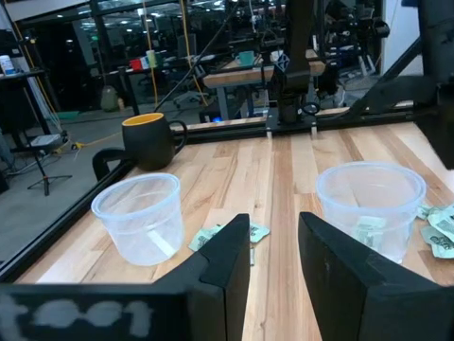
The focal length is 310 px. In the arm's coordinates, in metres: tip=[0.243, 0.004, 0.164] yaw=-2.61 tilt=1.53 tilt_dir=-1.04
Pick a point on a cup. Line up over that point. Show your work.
Cup: at (372, 192)
Where the gripper would land: below the image
Gap right in the image ~ 0.111 m
Gap up in the image ~ 0.202 m
Image right, in the arm's axes = (cos(yaw), sin(yaw)) = (cos(-2.61), sin(-2.61)) = (-0.862, -0.507)
Image up, in the arm's axes = (-sin(yaw), cos(yaw)) = (0.507, -0.862)
Move = gap right * image right + gap up * image up = 0.111 * (-0.862, -0.507) + 0.202 * (0.507, -0.862) = (0.007, -0.230) m
Target = tip + move = (0.243, 0.004) + (0.007, -0.230) = (0.250, -0.226) m
Distance to move = sqrt(0.007**2 + (-0.230)**2) = 0.230 m
Lined up before the move (within 0.02 m)? 0.230 >= 0.02, so no
